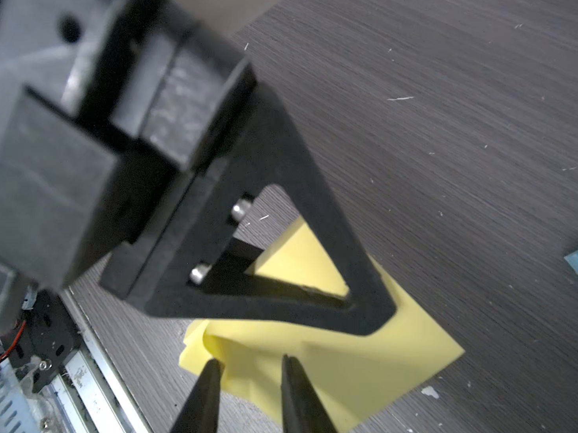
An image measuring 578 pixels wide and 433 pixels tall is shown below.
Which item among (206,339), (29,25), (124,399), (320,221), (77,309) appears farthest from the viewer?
(77,309)

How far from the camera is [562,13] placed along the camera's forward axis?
0.28 m

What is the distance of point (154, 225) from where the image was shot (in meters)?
0.06

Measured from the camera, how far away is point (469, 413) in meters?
0.20

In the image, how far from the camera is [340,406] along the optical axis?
10.9 cm

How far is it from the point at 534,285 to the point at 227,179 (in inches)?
10.25

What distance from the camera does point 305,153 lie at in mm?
64

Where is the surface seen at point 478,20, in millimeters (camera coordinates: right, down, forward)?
(184, -180, 288)

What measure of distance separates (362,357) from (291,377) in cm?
3.5

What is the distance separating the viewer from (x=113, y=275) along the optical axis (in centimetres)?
6.6

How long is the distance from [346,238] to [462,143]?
0.769 feet

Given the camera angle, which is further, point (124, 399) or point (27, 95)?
point (124, 399)

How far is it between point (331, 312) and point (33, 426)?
1.120ft

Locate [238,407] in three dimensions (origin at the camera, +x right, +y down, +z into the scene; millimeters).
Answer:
(-44, 152, 220)

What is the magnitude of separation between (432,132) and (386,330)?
0.22 meters

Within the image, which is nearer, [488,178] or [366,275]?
[366,275]

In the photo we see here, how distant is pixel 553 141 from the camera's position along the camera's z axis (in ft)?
0.81

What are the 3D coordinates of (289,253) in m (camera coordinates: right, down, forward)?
(-0.001, 0.012, 0.087)

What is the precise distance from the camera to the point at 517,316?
218 millimetres

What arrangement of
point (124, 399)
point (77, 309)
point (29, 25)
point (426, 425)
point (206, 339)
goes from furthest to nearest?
1. point (77, 309)
2. point (124, 399)
3. point (426, 425)
4. point (206, 339)
5. point (29, 25)

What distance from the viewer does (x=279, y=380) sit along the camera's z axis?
0.341ft

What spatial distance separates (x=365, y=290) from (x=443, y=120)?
0.777ft

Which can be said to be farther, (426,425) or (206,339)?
(426,425)
